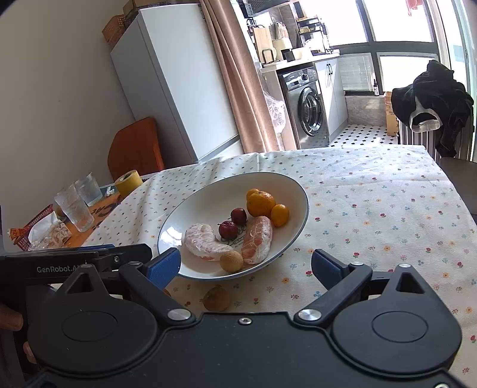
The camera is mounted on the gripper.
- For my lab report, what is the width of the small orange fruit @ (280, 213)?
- Approximately 23 mm.
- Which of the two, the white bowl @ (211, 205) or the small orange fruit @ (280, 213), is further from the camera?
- the white bowl
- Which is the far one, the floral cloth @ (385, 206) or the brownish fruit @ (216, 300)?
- The floral cloth is the more distant one.
